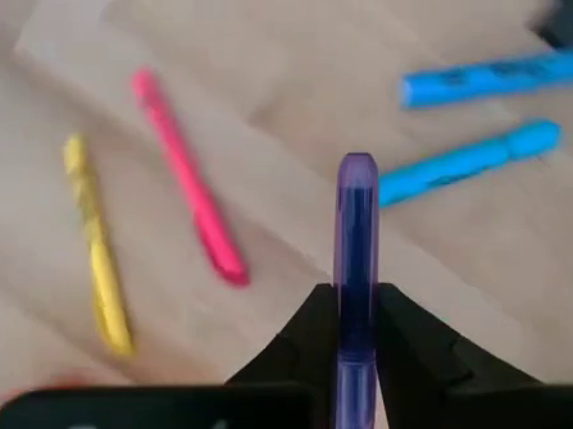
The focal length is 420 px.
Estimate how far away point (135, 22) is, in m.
0.235
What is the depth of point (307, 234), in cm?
25.2
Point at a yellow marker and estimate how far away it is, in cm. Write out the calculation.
Pixel: (109, 313)
Endpoints: (70, 138), (119, 354)
Size in the image = sqrt((119 - 70)**2 + (354 - 138)**2) = 221 px
True size ~ 13.7 cm
Distance from the camera = focal length * true size / size in the image = 420 * 13.7 / 221 = 26.0 cm
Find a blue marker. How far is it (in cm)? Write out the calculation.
Pixel: (458, 83)
Endpoints: (518, 59), (523, 91)
Size in the image = sqrt((523 - 518)**2 + (91 - 59)**2) = 32 px
True size ~ 1.7 cm
Distance from the camera = focal length * true size / size in the image = 420 * 1.7 / 32 = 22.3 cm
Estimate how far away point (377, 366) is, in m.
0.096
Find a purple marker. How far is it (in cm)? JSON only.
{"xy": [355, 250], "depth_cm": 9.8}
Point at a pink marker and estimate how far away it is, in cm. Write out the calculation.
Pixel: (212, 231)
Endpoints: (137, 73), (238, 284)
Size in the image = sqrt((238 - 137)**2 + (284 - 73)**2) = 234 px
True size ~ 13.8 cm
Distance from the camera = focal length * true size / size in the image = 420 * 13.8 / 234 = 24.8 cm
